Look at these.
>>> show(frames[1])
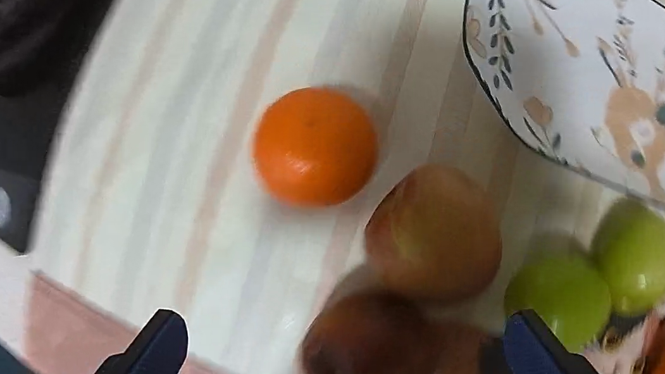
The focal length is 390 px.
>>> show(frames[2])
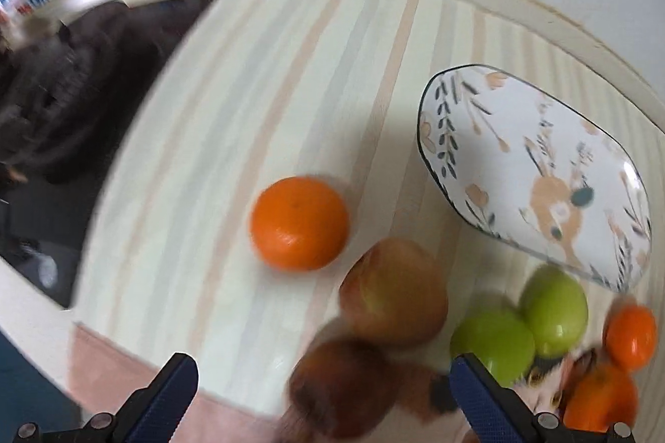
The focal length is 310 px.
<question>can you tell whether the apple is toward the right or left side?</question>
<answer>Right.</answer>
